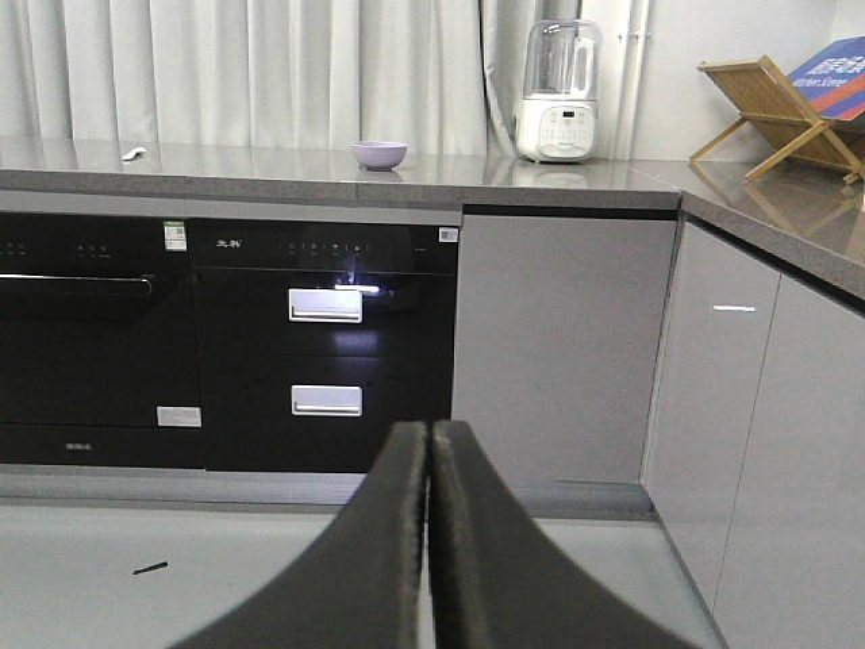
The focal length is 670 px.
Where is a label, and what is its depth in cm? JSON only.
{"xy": [169, 415], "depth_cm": 160.0}
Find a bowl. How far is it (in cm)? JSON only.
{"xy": [376, 154], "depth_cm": 154.8}
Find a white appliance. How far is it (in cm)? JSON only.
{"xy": [557, 111], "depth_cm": 176.9}
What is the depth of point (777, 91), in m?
1.557
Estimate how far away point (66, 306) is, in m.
1.505
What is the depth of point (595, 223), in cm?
143.9
